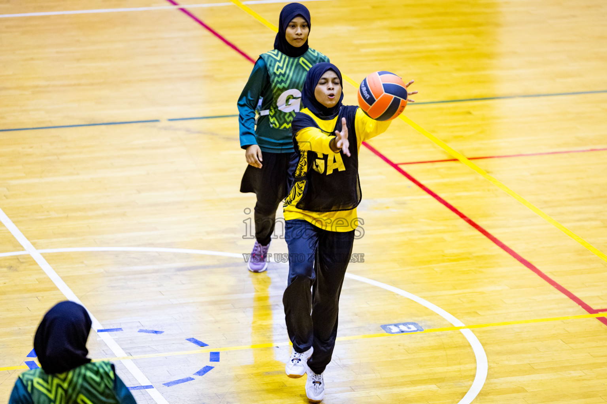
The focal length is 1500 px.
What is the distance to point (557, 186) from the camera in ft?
48.3

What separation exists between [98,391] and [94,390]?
15 millimetres

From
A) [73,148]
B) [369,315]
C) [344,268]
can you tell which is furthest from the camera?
[73,148]

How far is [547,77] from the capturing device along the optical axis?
20.5 m

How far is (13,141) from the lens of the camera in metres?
16.1

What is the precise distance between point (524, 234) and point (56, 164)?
5.02m

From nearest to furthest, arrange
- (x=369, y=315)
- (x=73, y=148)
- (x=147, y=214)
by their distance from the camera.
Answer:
1. (x=369, y=315)
2. (x=147, y=214)
3. (x=73, y=148)

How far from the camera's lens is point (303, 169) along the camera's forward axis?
26.6ft

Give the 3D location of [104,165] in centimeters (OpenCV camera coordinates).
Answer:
(-202, -37, 1521)

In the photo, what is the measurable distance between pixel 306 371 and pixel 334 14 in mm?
17391

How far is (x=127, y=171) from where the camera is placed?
15008mm

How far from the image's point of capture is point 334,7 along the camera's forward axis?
26.5m

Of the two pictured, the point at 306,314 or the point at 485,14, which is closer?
the point at 306,314

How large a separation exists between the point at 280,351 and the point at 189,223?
11.7ft

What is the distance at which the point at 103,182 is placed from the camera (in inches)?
572

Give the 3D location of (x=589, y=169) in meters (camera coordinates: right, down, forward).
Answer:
(2.93, -0.34, 15.38)

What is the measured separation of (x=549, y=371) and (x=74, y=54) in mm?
13357

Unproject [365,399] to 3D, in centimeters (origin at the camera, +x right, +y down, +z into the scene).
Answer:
(36, 116, 879)

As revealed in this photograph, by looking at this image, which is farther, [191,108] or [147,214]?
[191,108]

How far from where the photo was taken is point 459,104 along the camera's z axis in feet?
61.3

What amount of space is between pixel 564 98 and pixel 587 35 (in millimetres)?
5152

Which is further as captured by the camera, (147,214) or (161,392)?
(147,214)

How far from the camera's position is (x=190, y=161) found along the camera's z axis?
1547 centimetres
